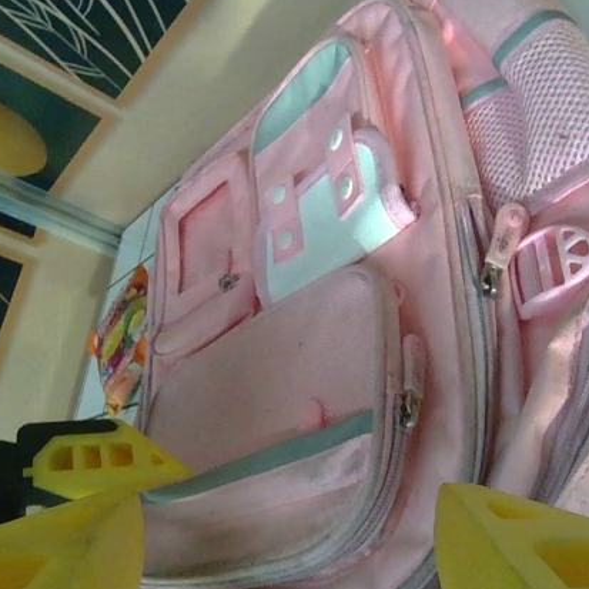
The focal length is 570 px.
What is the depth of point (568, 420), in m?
0.194
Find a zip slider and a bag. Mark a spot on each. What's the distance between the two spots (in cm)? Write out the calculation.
Zip slider: at (512, 220), depth ≈ 23.7 cm
Bag: at (402, 295), depth ≈ 26.0 cm
Difference in the image plane ≈ 5.2 cm
Depth difference = 26.0 - 23.7 = 2.3 cm
Distance = √(difference in the image plane² + depth difference²) = √(5.2² + 2.3²) = 5.7 cm
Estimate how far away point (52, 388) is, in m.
0.820
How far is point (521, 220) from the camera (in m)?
0.236
